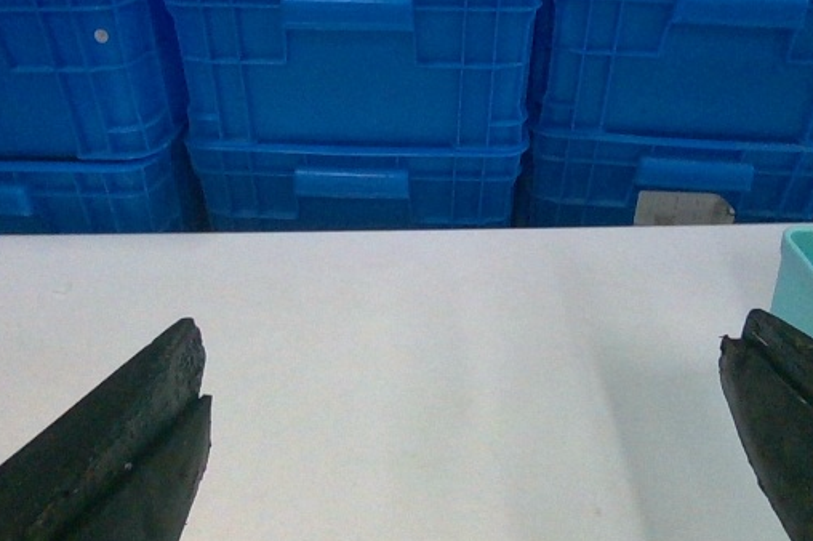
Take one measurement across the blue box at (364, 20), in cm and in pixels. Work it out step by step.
Actual size ≈ 28.9 cm
Endpoints: (174, 18), (531, 23)
Size in the image = √((531 − 174)² + (23 − 18)²) = 357 px
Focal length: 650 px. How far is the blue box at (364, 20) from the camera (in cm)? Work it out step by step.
Distance from the camera = focal length × actual size ÷ size in the image = 650 × 28.9 ÷ 357 = 52.6 cm
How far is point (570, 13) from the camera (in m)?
0.558
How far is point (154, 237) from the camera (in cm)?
55.2
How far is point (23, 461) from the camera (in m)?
0.070
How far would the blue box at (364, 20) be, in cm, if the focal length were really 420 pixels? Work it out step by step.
Distance from the camera = focal length × actual size ÷ size in the image = 420 × 28.9 ÷ 357 = 34.0 cm
